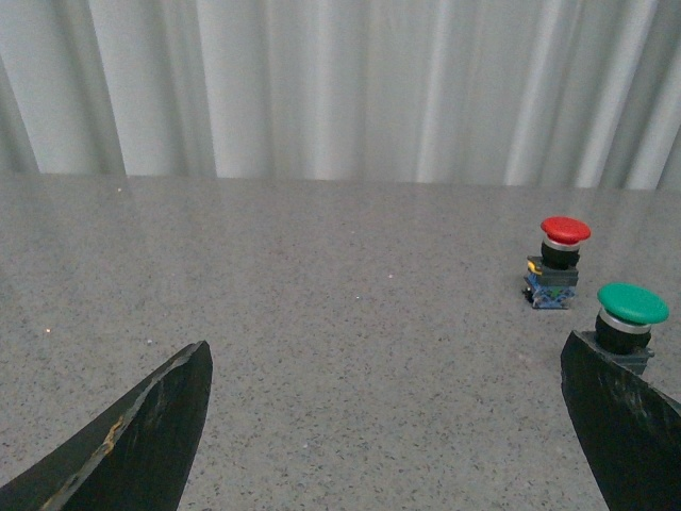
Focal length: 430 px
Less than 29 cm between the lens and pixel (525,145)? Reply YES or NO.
NO
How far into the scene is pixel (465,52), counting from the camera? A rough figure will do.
around 59 cm
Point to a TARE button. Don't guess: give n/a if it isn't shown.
n/a
